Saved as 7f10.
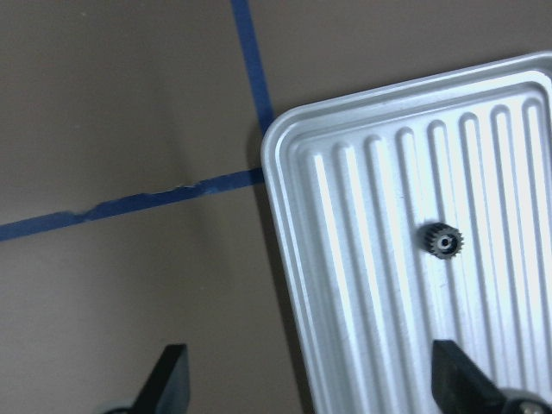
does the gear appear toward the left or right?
right
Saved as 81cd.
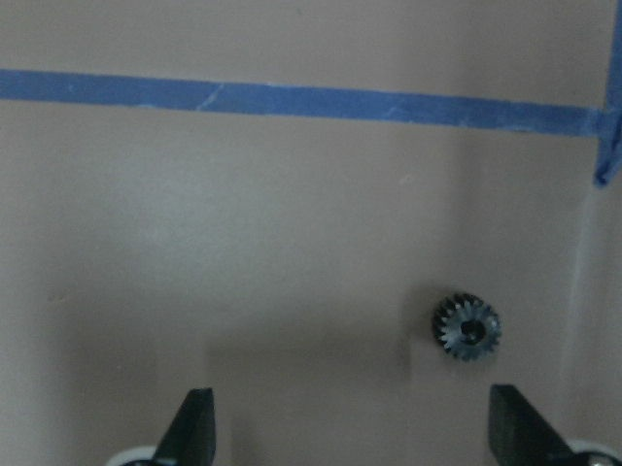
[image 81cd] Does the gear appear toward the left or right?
right
